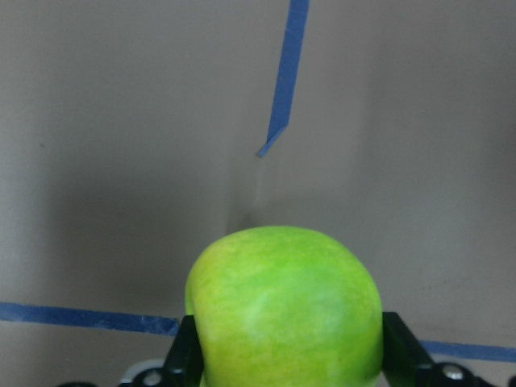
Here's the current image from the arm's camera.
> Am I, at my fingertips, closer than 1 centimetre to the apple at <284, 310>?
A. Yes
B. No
B
